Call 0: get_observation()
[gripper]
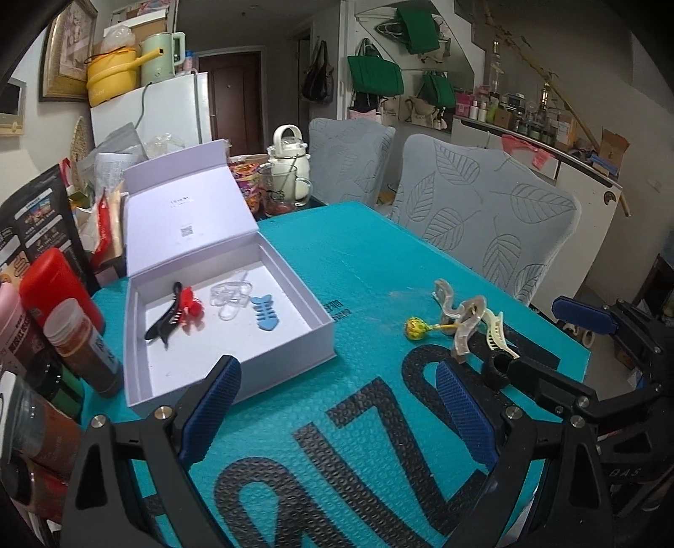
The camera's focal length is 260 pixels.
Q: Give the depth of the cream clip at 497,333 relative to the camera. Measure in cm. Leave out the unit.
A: 28.1
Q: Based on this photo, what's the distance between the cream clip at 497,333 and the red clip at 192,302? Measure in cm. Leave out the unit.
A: 39.5
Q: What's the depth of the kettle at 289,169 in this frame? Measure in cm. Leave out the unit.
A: 53.2
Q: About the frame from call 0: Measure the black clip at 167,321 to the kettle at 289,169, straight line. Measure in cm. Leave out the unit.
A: 41.1
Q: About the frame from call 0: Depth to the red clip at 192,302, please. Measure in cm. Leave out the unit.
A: 29.7
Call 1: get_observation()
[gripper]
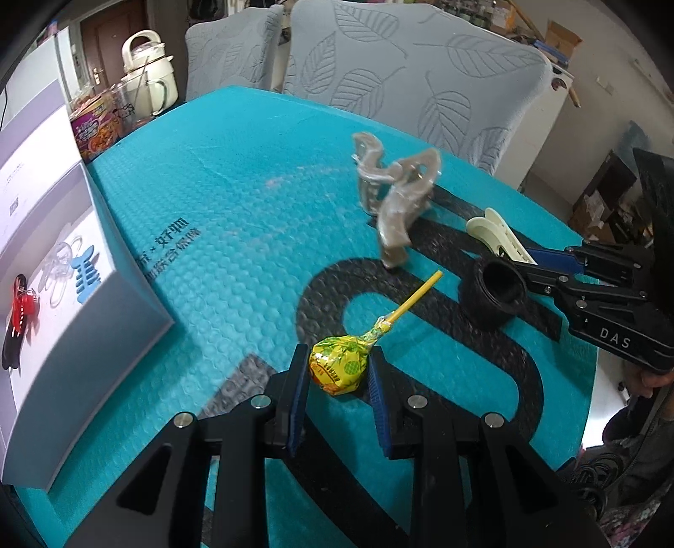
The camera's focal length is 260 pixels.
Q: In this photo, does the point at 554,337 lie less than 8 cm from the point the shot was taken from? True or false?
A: False
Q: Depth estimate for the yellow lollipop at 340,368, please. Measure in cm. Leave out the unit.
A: 10.1
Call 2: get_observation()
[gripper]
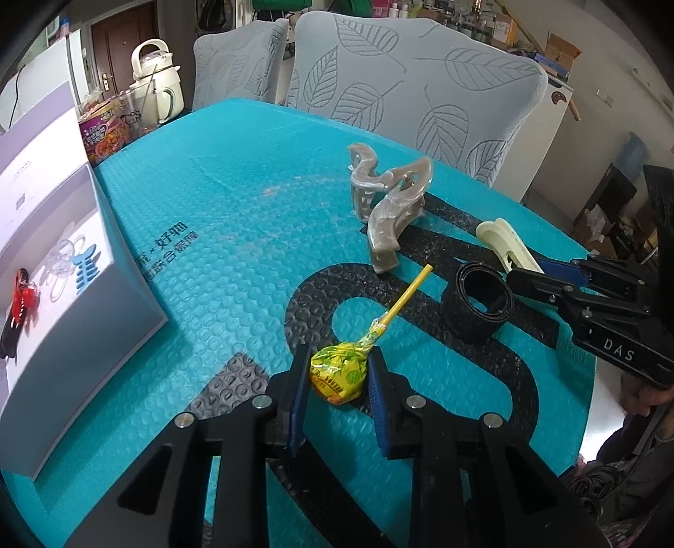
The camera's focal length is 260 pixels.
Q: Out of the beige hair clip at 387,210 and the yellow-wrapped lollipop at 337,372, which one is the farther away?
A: beige hair clip
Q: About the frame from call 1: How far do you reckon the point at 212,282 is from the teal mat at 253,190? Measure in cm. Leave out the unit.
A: 8.6
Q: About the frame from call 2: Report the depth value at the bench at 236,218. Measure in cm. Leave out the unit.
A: 18.3
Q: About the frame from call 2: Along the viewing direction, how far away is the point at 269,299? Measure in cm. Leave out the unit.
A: 14.7
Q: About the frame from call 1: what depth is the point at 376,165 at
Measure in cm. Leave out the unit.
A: 16.3
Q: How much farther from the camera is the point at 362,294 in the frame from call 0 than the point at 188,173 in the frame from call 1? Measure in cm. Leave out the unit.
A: 15.8
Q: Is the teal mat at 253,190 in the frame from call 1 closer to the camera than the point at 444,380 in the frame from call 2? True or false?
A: False
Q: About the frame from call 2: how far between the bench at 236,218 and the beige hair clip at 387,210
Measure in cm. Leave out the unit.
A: 11.2
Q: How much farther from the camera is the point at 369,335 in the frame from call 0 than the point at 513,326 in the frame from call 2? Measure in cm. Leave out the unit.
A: 16.0
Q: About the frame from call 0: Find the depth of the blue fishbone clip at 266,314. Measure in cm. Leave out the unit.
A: 31.4
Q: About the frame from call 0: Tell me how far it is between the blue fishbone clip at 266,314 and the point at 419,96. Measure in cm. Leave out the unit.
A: 250.7
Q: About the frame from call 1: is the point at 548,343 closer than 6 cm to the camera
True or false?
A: False
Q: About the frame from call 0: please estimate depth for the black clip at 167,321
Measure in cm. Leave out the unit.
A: 28.2
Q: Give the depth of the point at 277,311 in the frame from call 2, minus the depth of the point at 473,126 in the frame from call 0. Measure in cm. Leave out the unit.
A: -109.5
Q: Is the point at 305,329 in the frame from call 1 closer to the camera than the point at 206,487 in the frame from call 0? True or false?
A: True
